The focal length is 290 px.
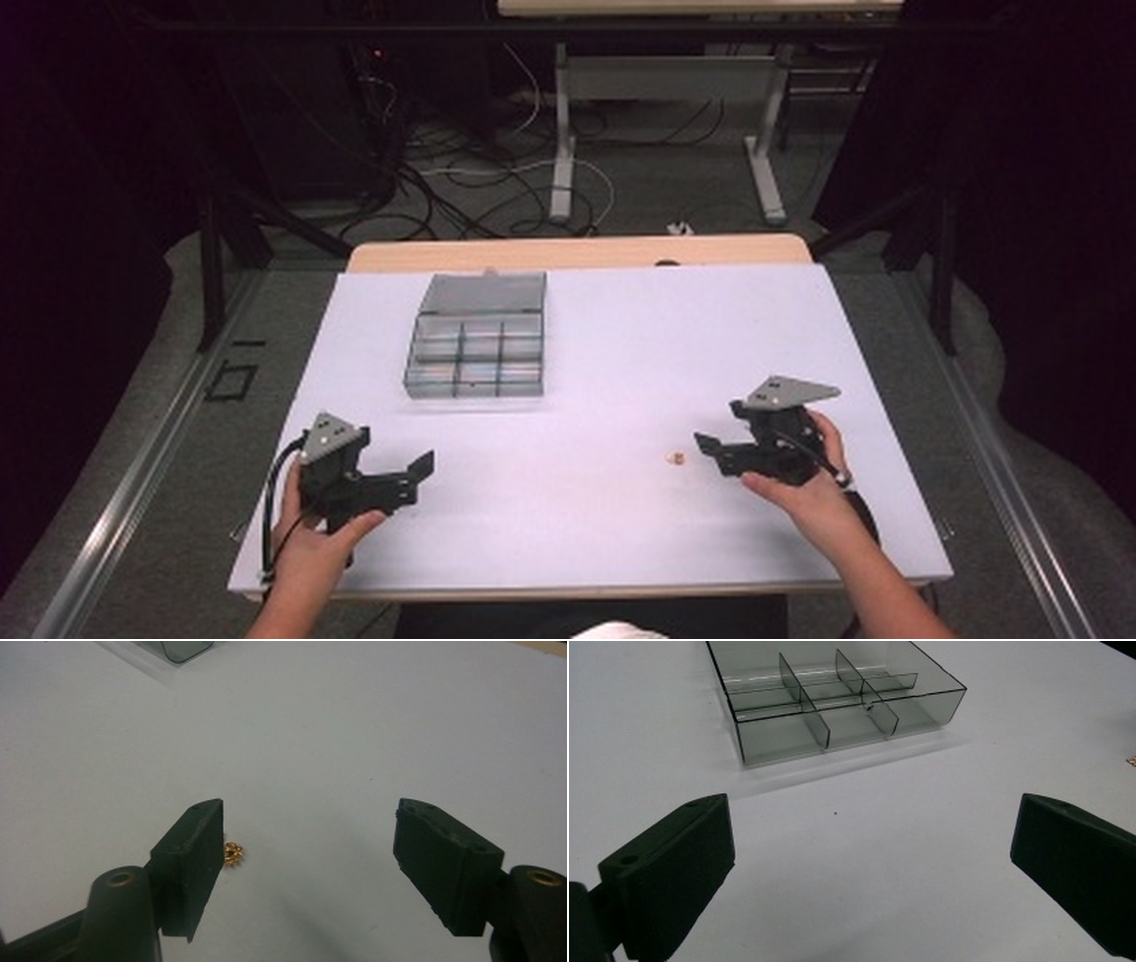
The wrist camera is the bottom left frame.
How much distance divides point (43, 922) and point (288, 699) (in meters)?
0.219

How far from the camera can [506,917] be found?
6.2cm

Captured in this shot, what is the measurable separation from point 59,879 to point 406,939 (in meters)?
0.186

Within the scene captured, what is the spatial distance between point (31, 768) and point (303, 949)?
21.7 cm

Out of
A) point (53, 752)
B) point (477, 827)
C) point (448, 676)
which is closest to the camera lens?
point (477, 827)

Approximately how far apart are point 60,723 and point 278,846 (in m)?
0.202

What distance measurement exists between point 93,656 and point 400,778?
30.6 centimetres

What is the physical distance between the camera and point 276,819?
0.181 m

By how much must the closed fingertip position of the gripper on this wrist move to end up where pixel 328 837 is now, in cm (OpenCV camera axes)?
(1.8, 1.5, 6.2)

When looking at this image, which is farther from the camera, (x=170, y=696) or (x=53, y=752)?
(x=170, y=696)

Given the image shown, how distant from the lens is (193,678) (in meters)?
0.263

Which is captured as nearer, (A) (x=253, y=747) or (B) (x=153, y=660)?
(A) (x=253, y=747)

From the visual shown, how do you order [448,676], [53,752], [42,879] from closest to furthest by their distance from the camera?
1. [42,879]
2. [53,752]
3. [448,676]

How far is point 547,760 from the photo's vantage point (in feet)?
0.692

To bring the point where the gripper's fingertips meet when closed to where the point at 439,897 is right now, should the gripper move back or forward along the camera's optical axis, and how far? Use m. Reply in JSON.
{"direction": "back", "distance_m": 0.036}

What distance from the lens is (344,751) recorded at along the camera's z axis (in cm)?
21.4

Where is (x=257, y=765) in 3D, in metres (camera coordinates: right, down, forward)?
(-0.018, -0.026, 0.206)

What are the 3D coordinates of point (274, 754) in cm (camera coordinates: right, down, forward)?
(-0.6, -3.4, 21.2)

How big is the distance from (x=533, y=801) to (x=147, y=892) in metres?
0.234

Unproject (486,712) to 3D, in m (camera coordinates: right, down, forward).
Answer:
(0.169, -0.074, 0.240)

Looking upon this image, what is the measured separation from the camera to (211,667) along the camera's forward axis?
27.2 cm

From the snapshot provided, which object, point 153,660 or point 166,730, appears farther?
point 153,660

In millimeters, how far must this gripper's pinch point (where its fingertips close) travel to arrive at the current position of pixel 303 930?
67

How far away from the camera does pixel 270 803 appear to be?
18.7 cm

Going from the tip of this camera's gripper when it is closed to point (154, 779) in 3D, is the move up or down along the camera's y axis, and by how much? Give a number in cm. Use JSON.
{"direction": "up", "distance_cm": 2.1}

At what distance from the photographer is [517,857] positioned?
0.169 metres

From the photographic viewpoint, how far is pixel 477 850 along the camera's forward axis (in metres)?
0.068
